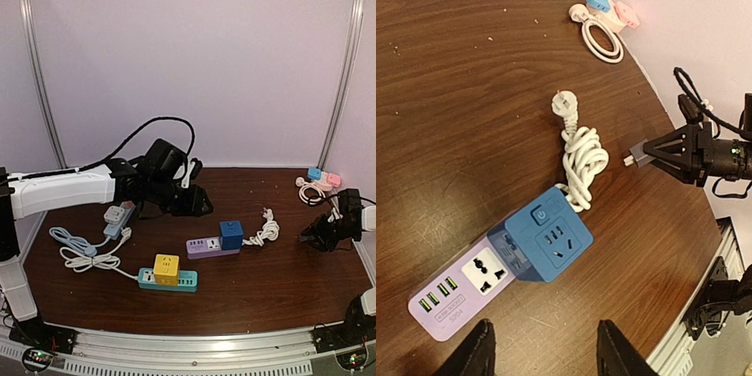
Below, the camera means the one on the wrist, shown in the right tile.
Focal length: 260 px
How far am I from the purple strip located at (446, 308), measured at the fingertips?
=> About 0.150 metres from the purple strip located at (446, 308).
